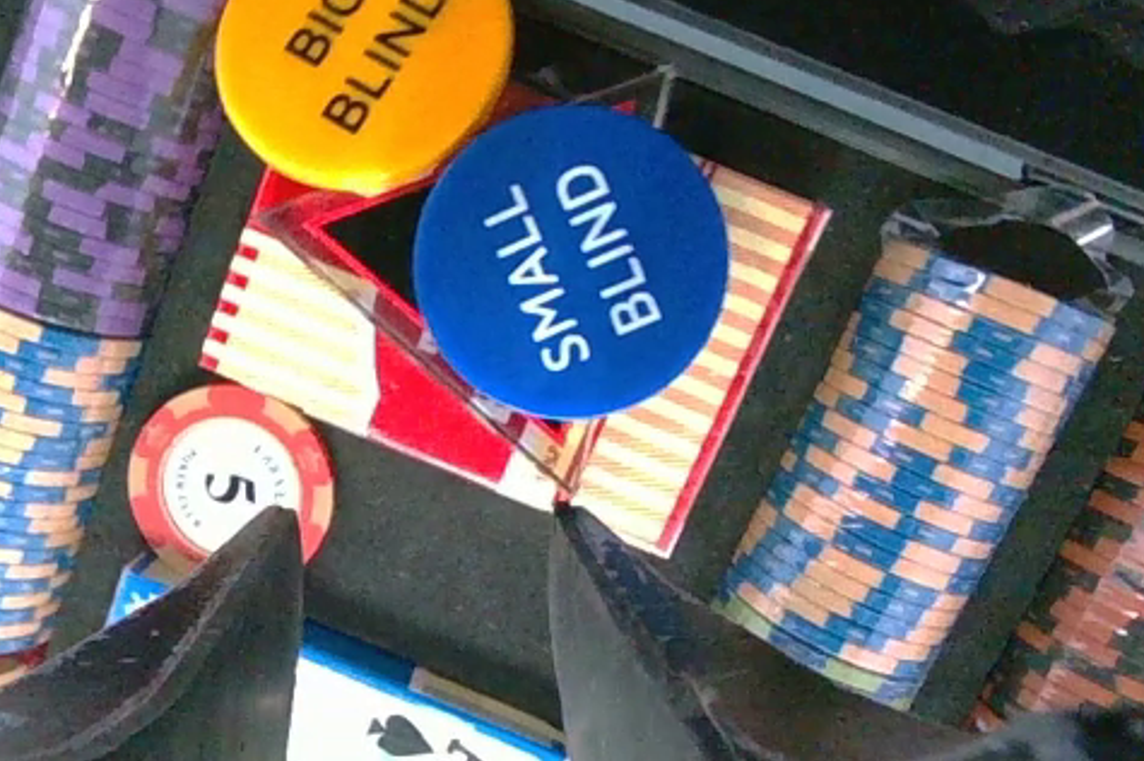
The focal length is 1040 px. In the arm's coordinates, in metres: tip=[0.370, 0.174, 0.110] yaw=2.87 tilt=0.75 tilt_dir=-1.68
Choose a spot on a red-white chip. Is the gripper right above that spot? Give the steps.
Red-white chip: pixel (230, 453)
Where the gripper would land: (454, 477)
Error right in the image: about -0.043 m
Error up in the image: about 0.002 m
Image right, in the arm's axes = (cos(yaw), sin(yaw)) = (cos(2.87), sin(2.87)) = (-0.963, 0.268)
Image up, in the arm's axes = (-sin(yaw), cos(yaw)) = (-0.268, -0.963)
Move = error right * image right + error up * image up = -0.043 * (-0.963, 0.268) + 0.002 * (-0.268, -0.963) = (0.041, -0.013) m
Goal = tip + move = (0.370, 0.174) + (0.041, -0.013) = (0.411, 0.161) m
Length of the move = sqrt(0.041^2 + (-0.013)^2) = 0.043 m
Lined up (within 0.02 m)? 0.043 >= 0.02, so no
